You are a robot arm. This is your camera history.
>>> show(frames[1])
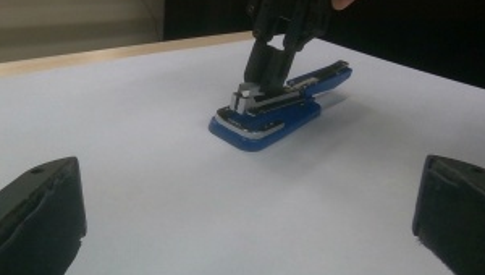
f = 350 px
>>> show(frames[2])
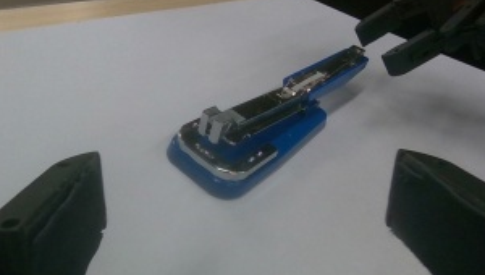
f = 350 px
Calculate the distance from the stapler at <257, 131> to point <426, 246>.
Somewhere around 14.6 cm.

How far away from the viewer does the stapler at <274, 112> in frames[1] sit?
I'd say 33.6 cm.

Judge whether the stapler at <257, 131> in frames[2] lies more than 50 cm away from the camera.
No

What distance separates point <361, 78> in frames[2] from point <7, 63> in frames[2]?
It's about 32.9 cm.

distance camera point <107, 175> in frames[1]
Looks like 24.5 cm.

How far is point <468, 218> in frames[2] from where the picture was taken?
Roughly 7.2 cm from the viewpoint.

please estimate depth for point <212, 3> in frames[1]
It's about 150.2 cm away.

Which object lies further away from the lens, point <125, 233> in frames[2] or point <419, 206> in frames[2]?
The farther one is point <125, 233> in frames[2].

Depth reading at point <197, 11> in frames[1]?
Somewhere near 158.9 cm.

